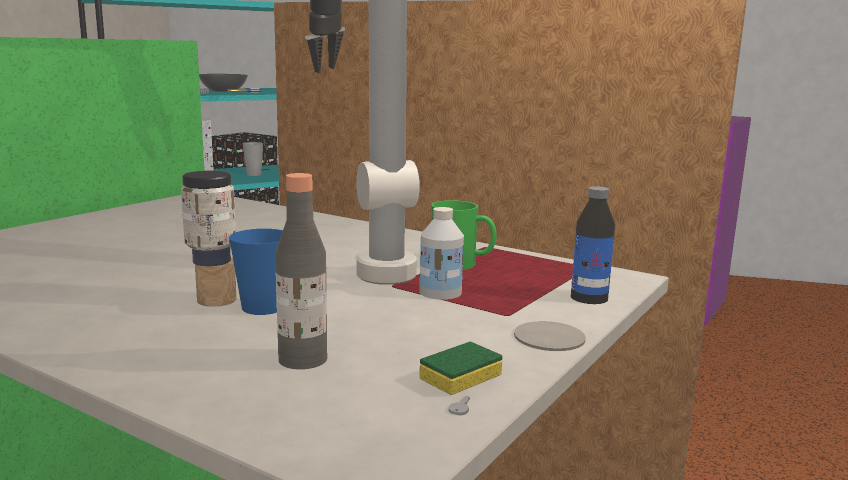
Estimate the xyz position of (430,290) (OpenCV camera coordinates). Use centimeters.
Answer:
(1.0, 7.8, 112.7)

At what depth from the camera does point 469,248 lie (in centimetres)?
127.4

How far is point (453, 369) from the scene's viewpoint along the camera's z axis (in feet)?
2.717

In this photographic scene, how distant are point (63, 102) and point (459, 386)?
1160mm

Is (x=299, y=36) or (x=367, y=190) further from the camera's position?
(x=299, y=36)

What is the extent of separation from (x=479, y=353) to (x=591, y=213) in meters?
0.343

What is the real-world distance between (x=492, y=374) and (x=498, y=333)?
145mm

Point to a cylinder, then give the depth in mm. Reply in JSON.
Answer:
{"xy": [216, 284], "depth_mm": 1069}

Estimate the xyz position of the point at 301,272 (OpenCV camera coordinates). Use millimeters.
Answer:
(-142, 38, 847)

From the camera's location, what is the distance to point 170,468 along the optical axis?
6.386 feet

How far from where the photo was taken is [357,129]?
195.0cm

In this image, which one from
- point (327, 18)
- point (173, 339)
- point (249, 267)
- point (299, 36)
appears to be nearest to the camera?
point (173, 339)

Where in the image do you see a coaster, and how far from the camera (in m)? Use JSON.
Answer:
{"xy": [549, 336], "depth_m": 0.986}

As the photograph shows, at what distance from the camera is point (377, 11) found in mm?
1105

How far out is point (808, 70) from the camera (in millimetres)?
4100

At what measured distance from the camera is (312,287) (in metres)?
0.857

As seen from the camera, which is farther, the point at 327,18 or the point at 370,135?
the point at 327,18

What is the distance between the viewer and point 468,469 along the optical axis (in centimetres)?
69.7

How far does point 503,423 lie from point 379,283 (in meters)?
0.465
